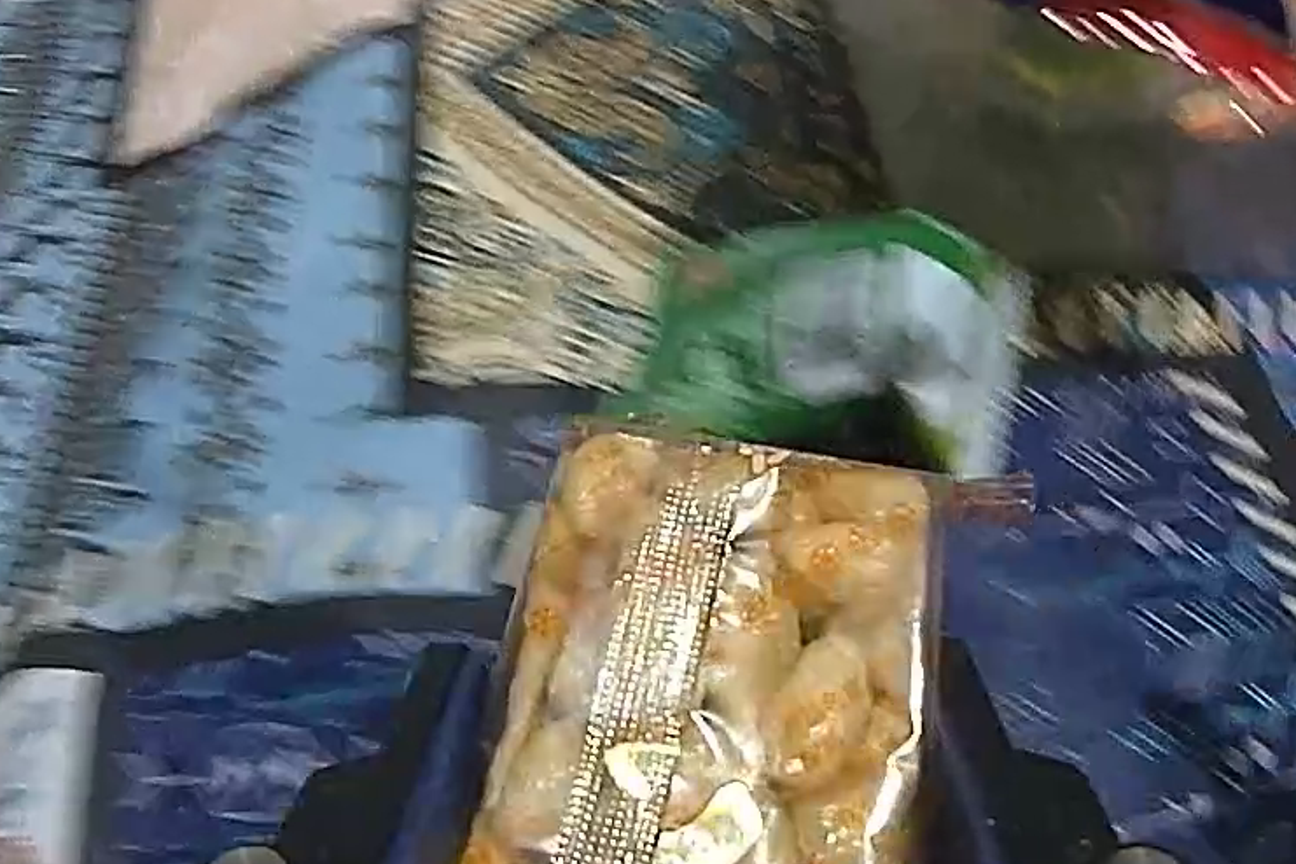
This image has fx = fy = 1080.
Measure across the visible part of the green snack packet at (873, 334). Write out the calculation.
True size: about 6.1 cm
Edges: (659, 301), (1019, 357)
Size in pixels = sqrt((1019 - 659)^2 + (357 - 301)^2) = 364 px
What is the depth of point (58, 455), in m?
0.185
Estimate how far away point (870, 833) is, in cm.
9.1
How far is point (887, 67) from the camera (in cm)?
22.8
